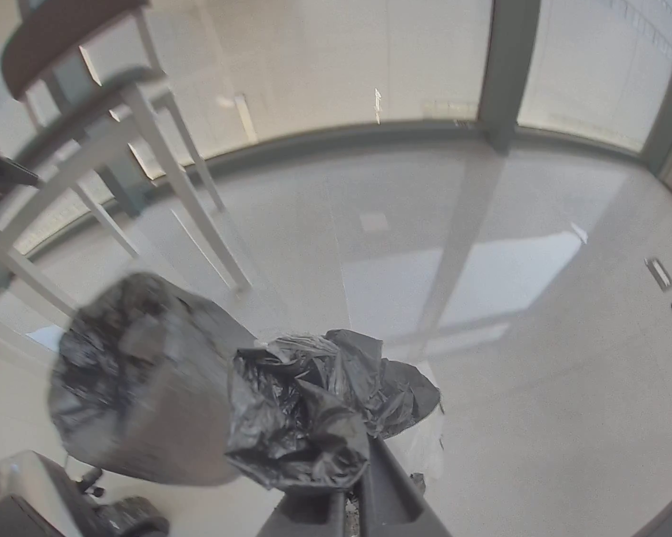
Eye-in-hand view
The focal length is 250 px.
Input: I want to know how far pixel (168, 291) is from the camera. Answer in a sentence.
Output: In camera coordinates, pixel (168, 291) has a depth of 24.4cm.
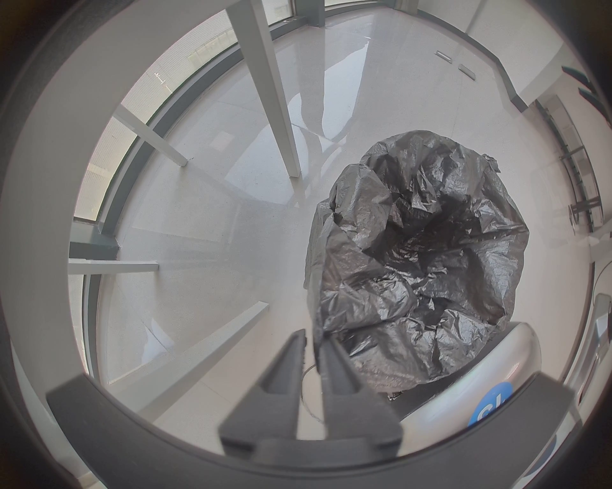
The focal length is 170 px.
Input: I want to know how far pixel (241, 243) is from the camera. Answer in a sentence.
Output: In camera coordinates, pixel (241, 243) has a depth of 38.3cm.
